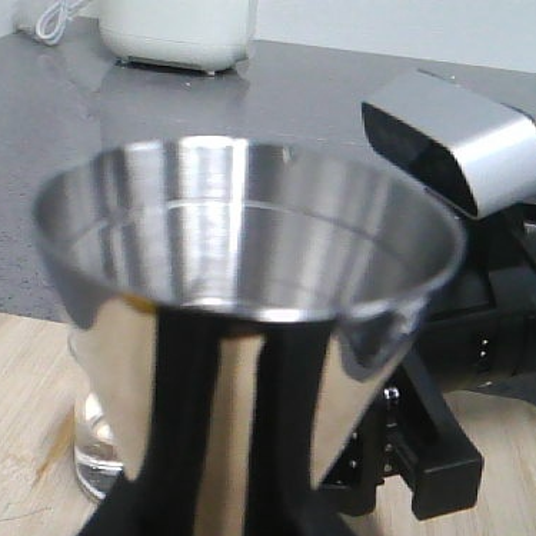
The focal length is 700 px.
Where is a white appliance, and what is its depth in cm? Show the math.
Position in the image: (180, 27)
Endpoints: (100, 37), (252, 37)
Size in the image = 252 − 100 = 152 px
Actual size ≈ 20.5 cm
Distance = focal length × actual size ÷ size in the image = 700 × 20.5 ÷ 152 = 94.4 cm
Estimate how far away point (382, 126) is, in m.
0.235
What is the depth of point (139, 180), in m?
0.101
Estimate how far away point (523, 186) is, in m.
0.210
